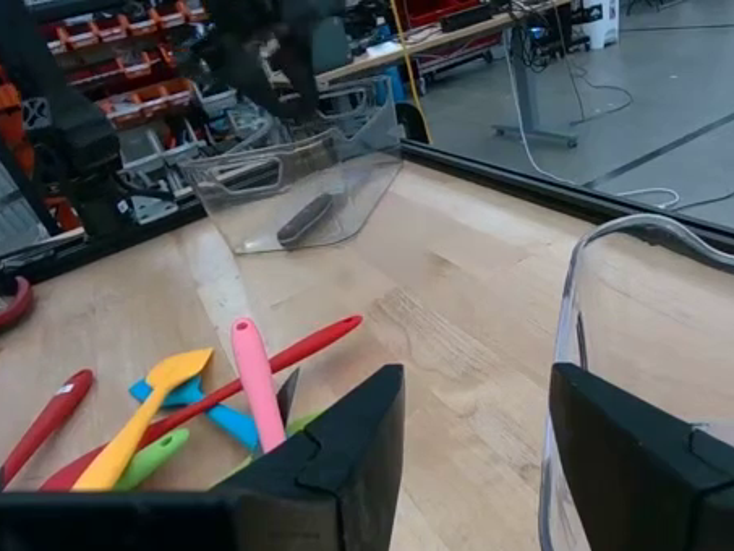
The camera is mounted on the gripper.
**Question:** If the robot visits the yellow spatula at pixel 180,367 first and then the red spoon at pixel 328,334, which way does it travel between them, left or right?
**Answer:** Right.

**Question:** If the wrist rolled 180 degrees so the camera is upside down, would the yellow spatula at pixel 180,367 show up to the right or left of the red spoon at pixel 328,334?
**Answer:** Right.

